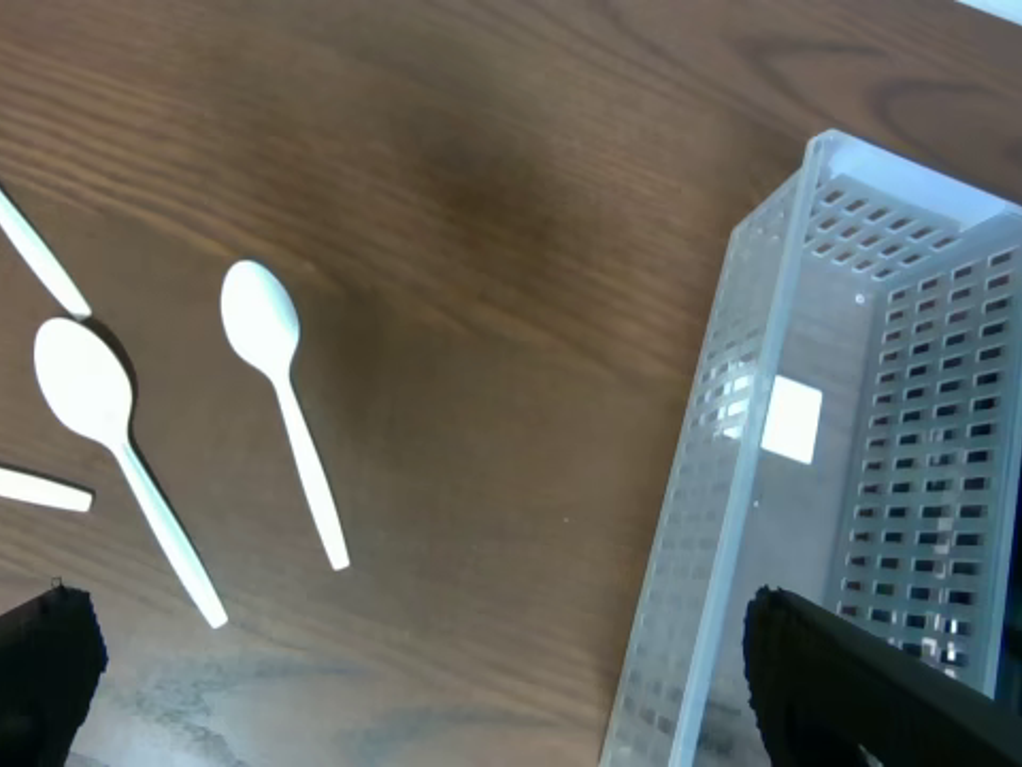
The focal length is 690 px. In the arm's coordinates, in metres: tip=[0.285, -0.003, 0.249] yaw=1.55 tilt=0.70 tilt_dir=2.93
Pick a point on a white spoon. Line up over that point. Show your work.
White spoon: pixel (79, 371)
Spot straight below the gripper: (325, 569)
Error right in the picture ~ -0.125 m
Error up in the picture ~ 0.093 m
Picture right, in the arm's axes = (cos(yaw), sin(yaw)) = (cos(1.55), sin(1.55)) = (0.021, 1.000)
Picture up, in the arm's axes = (-sin(yaw), cos(yaw)) = (-1.000, 0.021)
Move = error right * picture right + error up * picture up = -0.125 * (0.021, 1.000) + 0.093 * (-1.000, 0.021) = (-0.096, -0.123) m
New position = tip + move = (0.285, -0.003) + (-0.096, -0.123) = (0.189, -0.126) m
Distance to move = sqrt((-0.096)**2 + (-0.123)**2) = 0.156 m
Lined up already (within 0.02 m)? 0.156 >= 0.02, so no
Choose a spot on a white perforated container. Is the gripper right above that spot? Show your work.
White perforated container: pixel (846, 471)
Spot straight below the gripper: (325, 569)
Error right in the picture ~ 0.295 m
Error up in the picture ~ 0.055 m
Picture right, in the arm's axes = (cos(yaw), sin(yaw)) = (cos(1.55), sin(1.55)) = (0.021, 1.000)
Picture up, in the arm's axes = (-sin(yaw), cos(yaw)) = (-1.000, 0.021)
Move = error right * picture right + error up * picture up = 0.295 * (0.021, 1.000) + 0.055 * (-1.000, 0.021) = (-0.049, 0.296) m
New position = tip + move = (0.285, -0.003) + (-0.049, 0.296) = (0.236, 0.293) m
Distance to move = sqrt((-0.049)**2 + 0.296**2) = 0.300 m
Lined up (within 0.02 m)? 0.300 >= 0.02, so no
